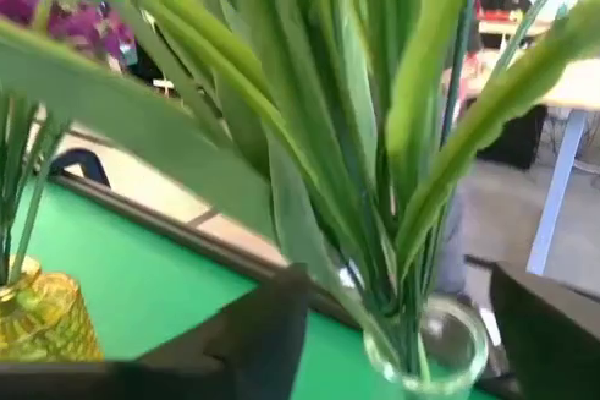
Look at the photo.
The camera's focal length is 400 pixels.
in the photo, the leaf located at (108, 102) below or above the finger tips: above
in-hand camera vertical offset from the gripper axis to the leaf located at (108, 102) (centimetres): up: 5
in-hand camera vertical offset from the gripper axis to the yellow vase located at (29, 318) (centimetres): down: 9
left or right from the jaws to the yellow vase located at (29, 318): left
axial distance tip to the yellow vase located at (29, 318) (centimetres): 12
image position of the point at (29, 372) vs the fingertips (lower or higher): lower
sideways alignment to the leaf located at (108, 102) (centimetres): left: 7
